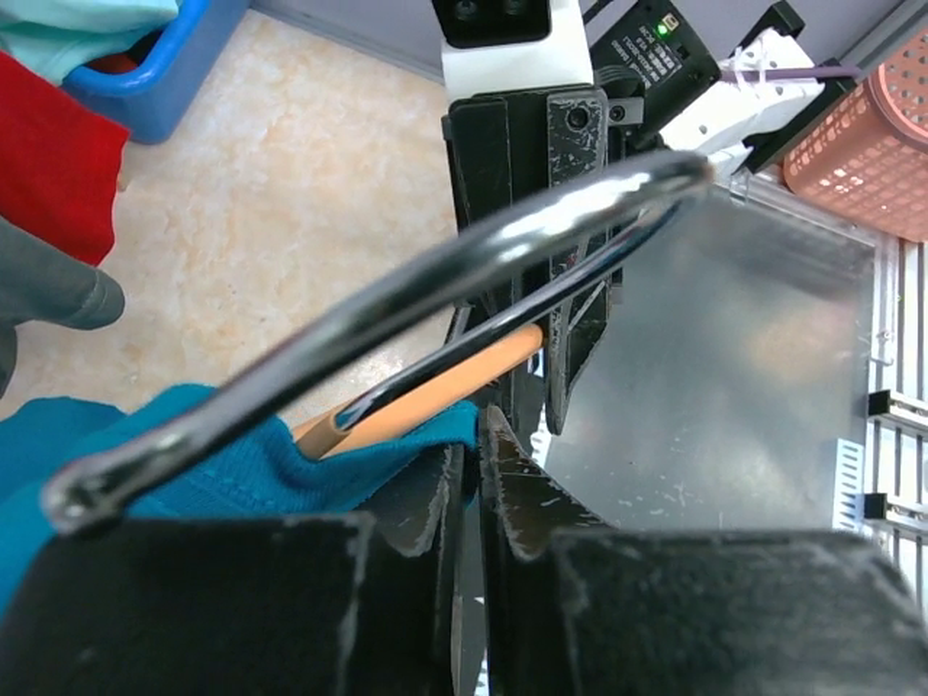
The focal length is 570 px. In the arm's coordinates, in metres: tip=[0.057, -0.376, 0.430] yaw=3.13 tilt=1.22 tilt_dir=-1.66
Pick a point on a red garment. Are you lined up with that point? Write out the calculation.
Red garment: at (60, 148)
Spot straight below the gripper: (391, 514)
Offset right in the image ≈ -0.210 m
Offset up in the image ≈ 0.180 m
Image right, in the arm's axes = (cos(yaw), sin(yaw)) = (cos(3.13), sin(3.13)) = (-1.000, 0.012)
Image up, in the arm's axes = (-sin(yaw), cos(yaw)) = (-0.012, -1.000)
Move = offset right * image right + offset up * image up = -0.210 * (-1.000, 0.012) + 0.180 * (-0.012, -1.000) = (0.208, -0.183) m
New position = tip + move = (0.057, -0.376) + (0.208, -0.183) = (0.265, -0.559) m
Distance to move = sqrt(0.208^2 + (-0.183)^2) = 0.277 m
Lined up (within 0.02 m)? 0.277 >= 0.02, so no
